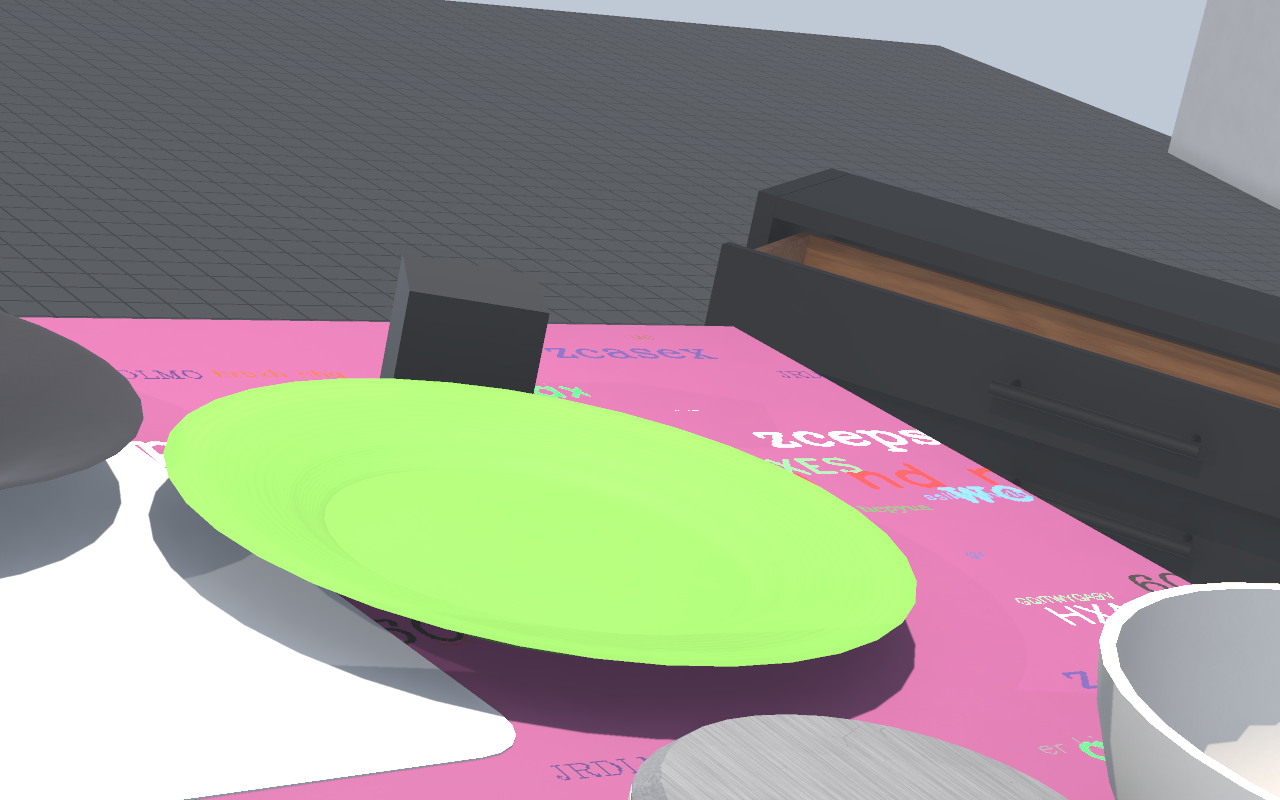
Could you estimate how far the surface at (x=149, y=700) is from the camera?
52.6 cm
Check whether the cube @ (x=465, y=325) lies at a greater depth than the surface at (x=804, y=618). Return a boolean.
True
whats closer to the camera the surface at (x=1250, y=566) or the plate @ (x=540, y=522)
The plate @ (x=540, y=522)
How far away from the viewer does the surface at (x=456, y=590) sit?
60.0 cm
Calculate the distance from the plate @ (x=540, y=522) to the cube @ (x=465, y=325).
7.5 cm
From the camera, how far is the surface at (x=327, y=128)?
447.7 cm
